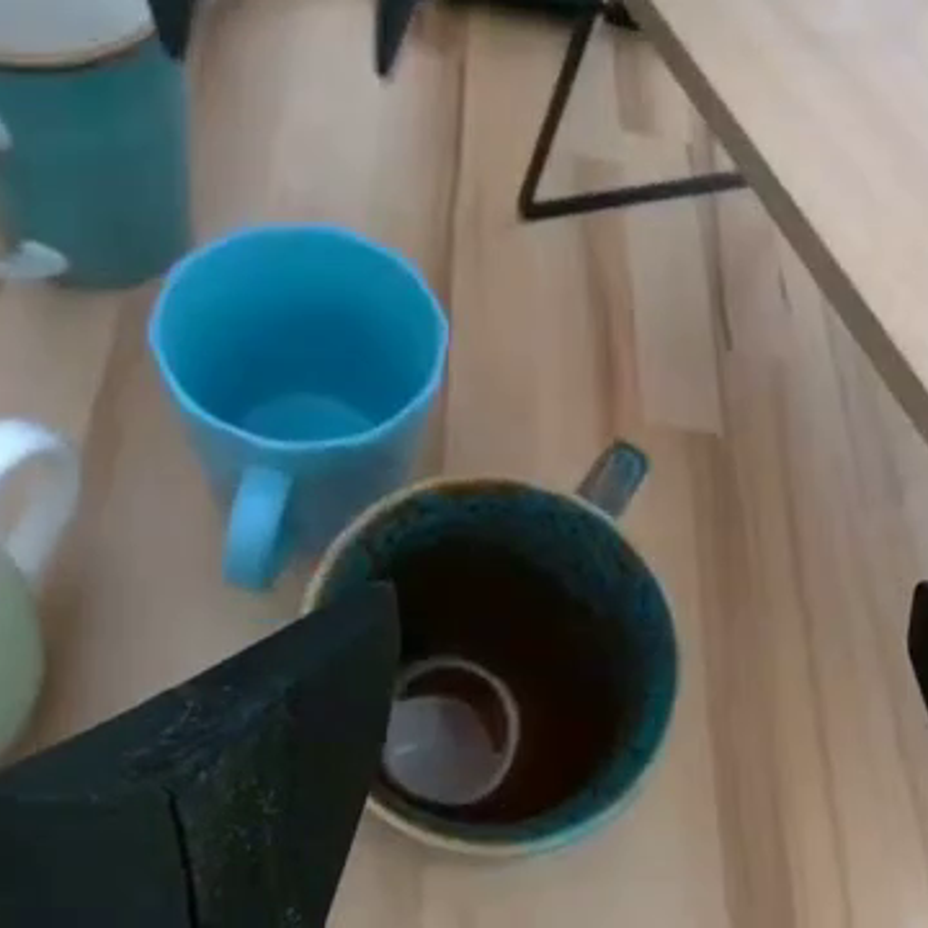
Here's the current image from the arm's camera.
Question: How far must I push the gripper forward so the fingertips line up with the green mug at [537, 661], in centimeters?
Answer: Approximately 15.3 cm.

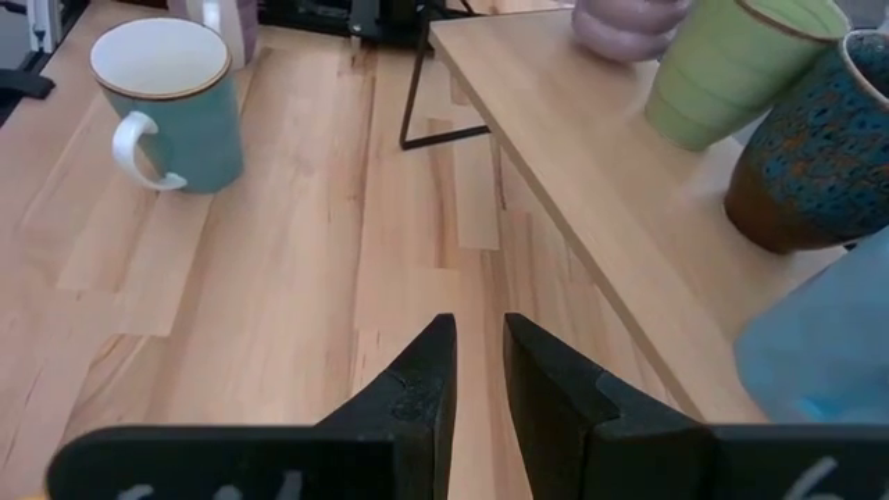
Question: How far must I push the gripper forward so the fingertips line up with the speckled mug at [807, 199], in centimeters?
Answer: Approximately 15.1 cm.

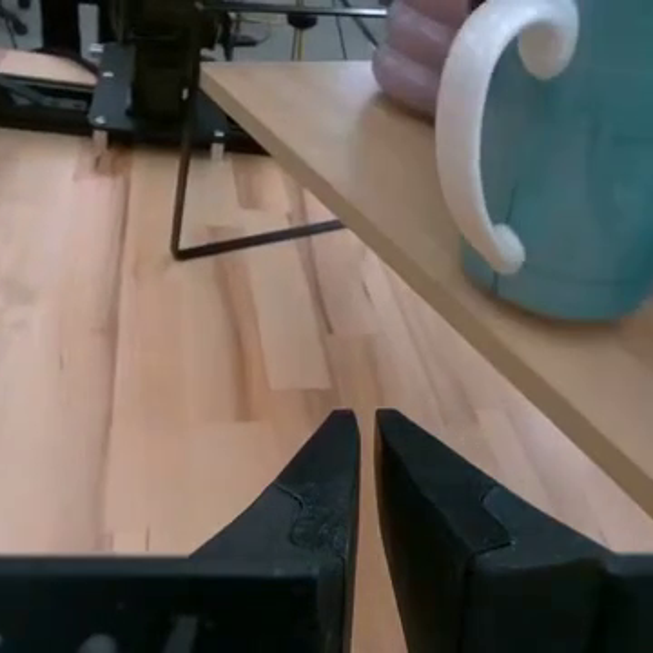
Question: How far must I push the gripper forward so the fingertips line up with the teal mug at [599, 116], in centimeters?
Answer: Approximately 9.2 cm.

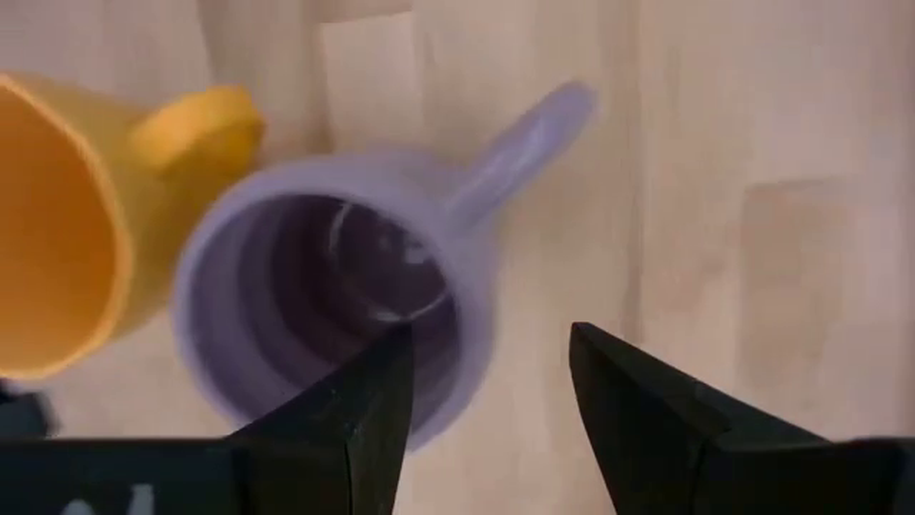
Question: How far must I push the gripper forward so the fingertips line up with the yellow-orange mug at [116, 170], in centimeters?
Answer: Approximately 2.5 cm.

